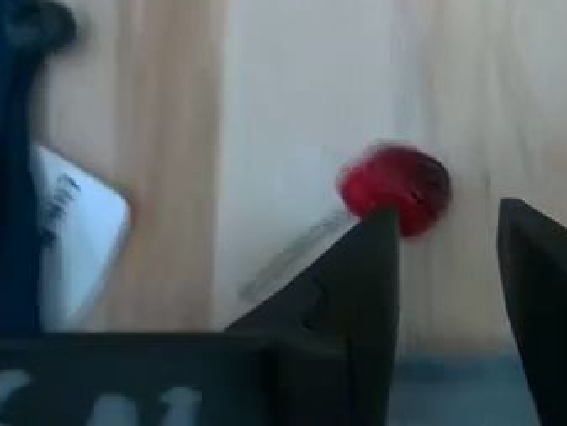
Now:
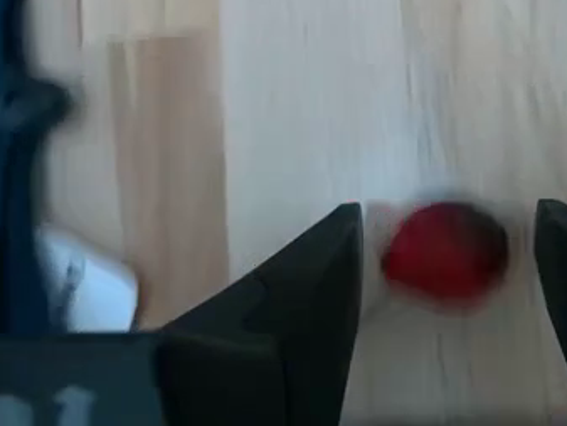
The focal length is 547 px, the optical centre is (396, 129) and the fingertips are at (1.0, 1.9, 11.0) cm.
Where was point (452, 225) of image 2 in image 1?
[411, 164]
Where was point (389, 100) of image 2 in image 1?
[377, 60]
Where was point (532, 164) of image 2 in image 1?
[497, 124]
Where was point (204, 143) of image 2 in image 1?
[202, 86]
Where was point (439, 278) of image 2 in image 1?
[396, 209]
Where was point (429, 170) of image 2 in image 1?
[406, 123]
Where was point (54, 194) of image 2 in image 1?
[47, 116]
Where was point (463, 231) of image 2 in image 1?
[419, 170]
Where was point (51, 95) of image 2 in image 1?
[61, 19]
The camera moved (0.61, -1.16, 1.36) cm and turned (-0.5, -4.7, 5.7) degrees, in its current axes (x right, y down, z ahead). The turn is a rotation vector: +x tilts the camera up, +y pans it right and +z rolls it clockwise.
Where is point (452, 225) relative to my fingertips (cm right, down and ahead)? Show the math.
In image 1: (411, 164)
Lens distortion: small
Without the rotation = (411, 164) rotated by (0.5, 4.7, -5.7) degrees = (459, 155)
Parallax in y = 155 - 225 = -70 px
Pixels from centre = 155 - 129 = 26 px
Depth = (focal length × move down - pixels from centre × move ahead) / parallax = (547 × (-1.16) - 26 × 1.36) / (-70) = (-634.52 - 35.36) / (-70) = -669.88 / (-70) = 9.6 cm
Right of the camera = (x - centre x) × depth / focal length = (452 - 396) × 9.6 / 547 = 1.0 cm
Down from the camera = (y - centre y) × depth / focal length = (225 - 129) × 9.6 / 547 = 1.7 cm
Offset = (right, down, depth) - fingertips = (1.0, 1.7, 9.6) - (1.0, 1.9, 11.0) = (0.0, -0.2, -1.4) cm
Would the fingertips close on that exact spot? yes
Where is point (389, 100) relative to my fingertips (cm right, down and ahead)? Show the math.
In image 1: (377, 60)
Lens distortion: small
Without the rotation = (377, 60) rotated by (0.5, 4.7, -5.7) degrees = (415, 55)
Parallax in y = 55 - 100 = -45 px
Pixels from centre = 55 - 129 = -74 px
Depth = (focal length × move down - pixels from centre × move ahead) / parallax = (547 × (-1.16) - (-74) × 1.36) / (-45) = (-634.52 - (-100.64)) / (-45) = -533.88 / (-45) = 11.9 cm
Right of the camera = (x - centre x) × depth / focal length = (389 - 396) × 11.9 / 547 = -0.2 cm
Down from the camera = (y - centre y) × depth / focal length = (100 - 129) × 11.9 / 547 = -0.6 cm
Offset = (right, down, depth) - fingertips = (-0.2, -0.6, 11.9) - (1.0, 1.9, 11.0) = (-1.2, -2.5, 0.9) cm
Would the fingertips close on that exact spot? no
